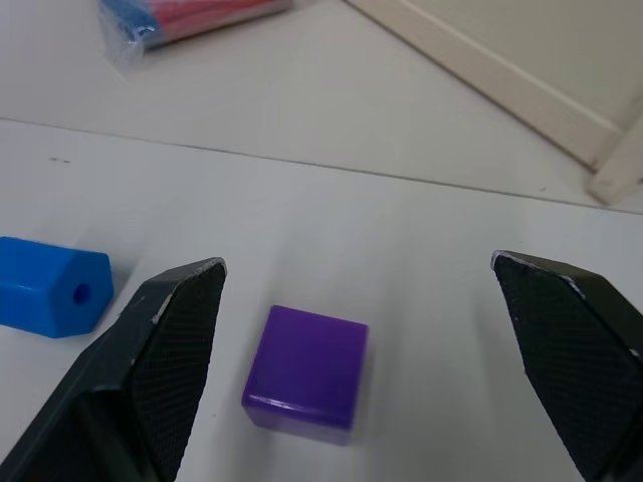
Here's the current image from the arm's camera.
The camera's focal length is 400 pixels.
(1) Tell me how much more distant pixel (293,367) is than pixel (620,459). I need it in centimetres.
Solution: around 4.0cm
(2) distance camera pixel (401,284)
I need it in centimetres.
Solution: around 14.2cm
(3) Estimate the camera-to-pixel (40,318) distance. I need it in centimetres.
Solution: around 11.3cm
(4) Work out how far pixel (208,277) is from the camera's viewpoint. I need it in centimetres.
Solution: around 8.9cm
